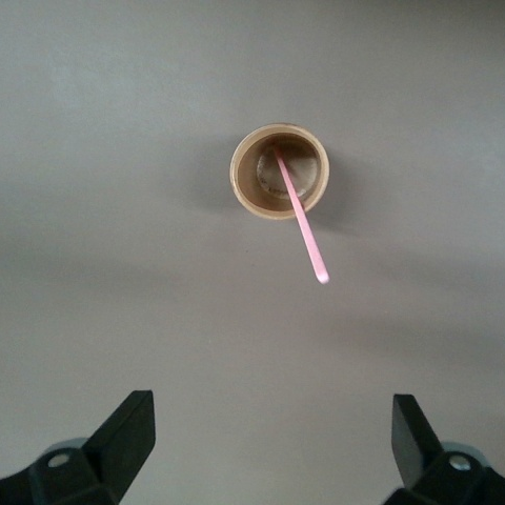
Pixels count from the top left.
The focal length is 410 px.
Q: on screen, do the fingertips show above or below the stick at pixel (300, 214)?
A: below
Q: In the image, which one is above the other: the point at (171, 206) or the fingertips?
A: the point at (171, 206)
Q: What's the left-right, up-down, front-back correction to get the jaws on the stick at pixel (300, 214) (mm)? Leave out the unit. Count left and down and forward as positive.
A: [-10, -72, 182]
